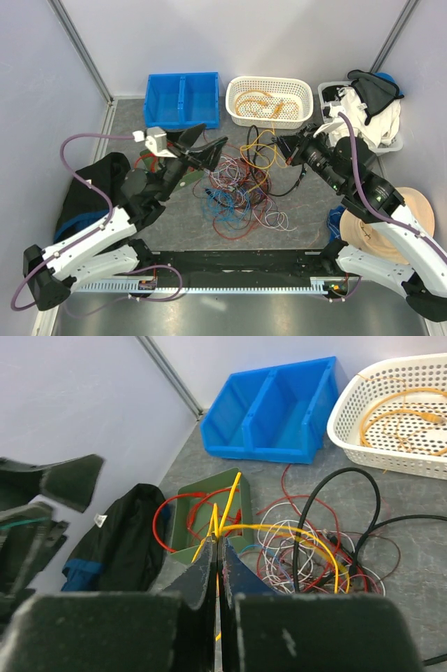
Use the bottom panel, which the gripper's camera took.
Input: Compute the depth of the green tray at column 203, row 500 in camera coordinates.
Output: ~73.1 centimetres.
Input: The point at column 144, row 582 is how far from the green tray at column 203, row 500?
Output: ~25.2 centimetres.
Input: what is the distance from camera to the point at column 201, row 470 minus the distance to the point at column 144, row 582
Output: ~15.3 centimetres.
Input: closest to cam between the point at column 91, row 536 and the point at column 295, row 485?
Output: The point at column 295, row 485.
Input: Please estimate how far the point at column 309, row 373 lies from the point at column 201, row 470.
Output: ~38.4 centimetres.
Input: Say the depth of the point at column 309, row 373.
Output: ~66.4 centimetres.
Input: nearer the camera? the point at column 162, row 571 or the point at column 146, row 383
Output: The point at column 162, row 571.
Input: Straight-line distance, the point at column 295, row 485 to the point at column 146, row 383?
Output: ~58.7 centimetres.
